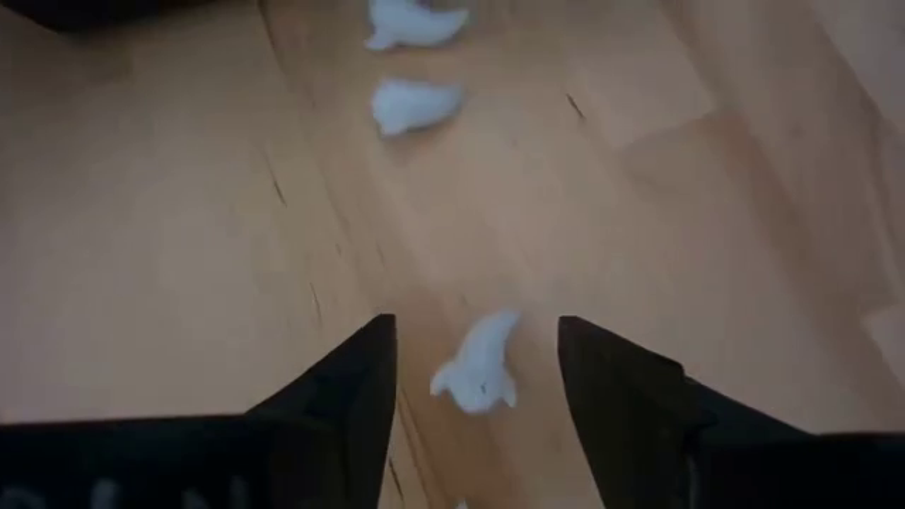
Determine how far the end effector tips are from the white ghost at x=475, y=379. 2.8 cm
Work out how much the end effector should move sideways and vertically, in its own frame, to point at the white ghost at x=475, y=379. 0.4 cm left and 2.3 cm down
